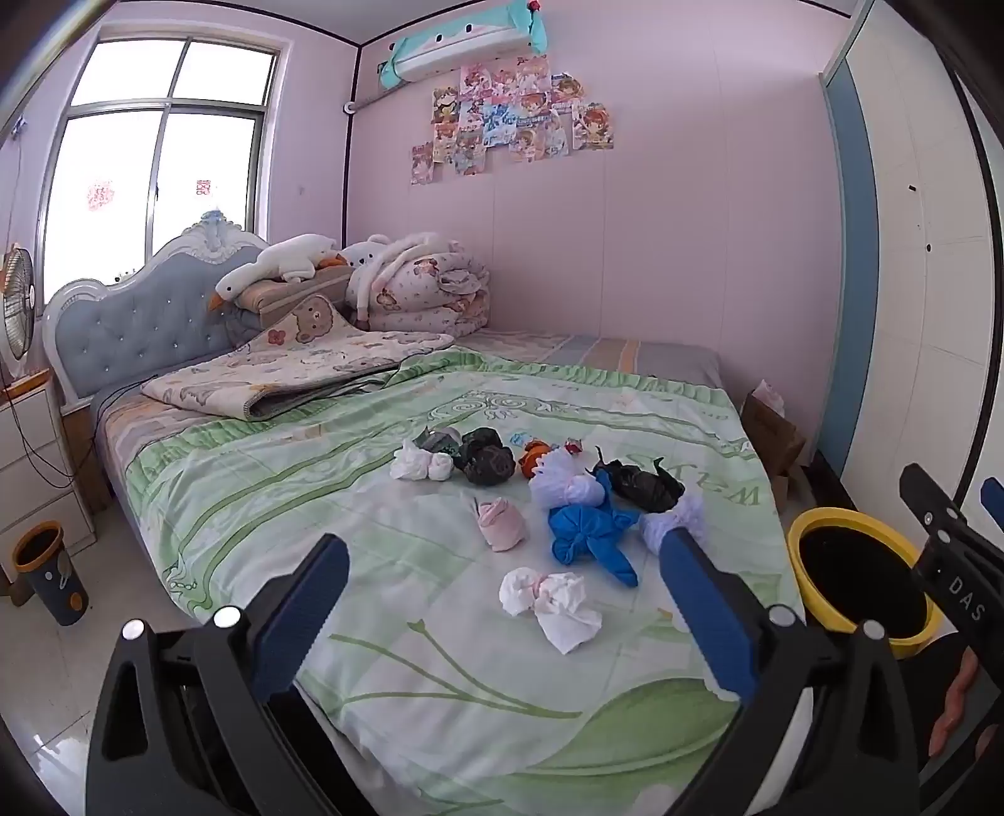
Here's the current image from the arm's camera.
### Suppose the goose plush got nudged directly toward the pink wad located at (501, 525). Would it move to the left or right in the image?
right

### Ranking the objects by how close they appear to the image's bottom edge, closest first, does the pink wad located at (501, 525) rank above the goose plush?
yes

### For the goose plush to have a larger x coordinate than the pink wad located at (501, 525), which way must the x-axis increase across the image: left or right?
left

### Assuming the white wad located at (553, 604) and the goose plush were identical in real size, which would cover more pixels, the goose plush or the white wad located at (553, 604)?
the white wad

